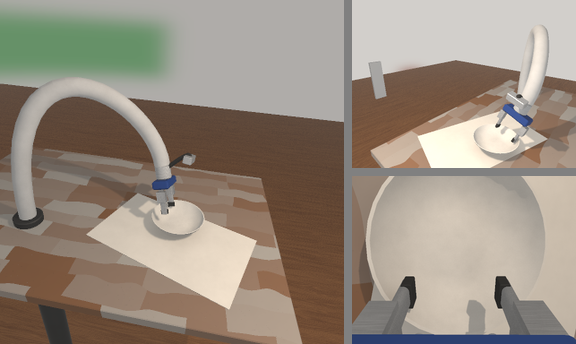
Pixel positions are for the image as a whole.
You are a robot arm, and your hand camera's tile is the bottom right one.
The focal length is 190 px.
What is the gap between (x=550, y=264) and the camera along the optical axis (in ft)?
0.859

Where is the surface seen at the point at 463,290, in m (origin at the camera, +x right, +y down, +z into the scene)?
(-0.001, 0.034, 0.215)

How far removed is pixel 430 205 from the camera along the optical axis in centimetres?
19.6

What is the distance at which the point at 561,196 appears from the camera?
259mm

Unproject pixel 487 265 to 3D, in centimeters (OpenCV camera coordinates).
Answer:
(2.7, 0.7, 22.6)

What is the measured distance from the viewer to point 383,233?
0.542ft

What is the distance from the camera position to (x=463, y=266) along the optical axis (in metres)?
0.216

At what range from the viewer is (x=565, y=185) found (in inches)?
10.22

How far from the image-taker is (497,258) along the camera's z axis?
22.7 cm

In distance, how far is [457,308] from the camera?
0.203 meters

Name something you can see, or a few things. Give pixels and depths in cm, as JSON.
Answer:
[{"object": "bowl", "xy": [456, 237], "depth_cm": 21.0}]
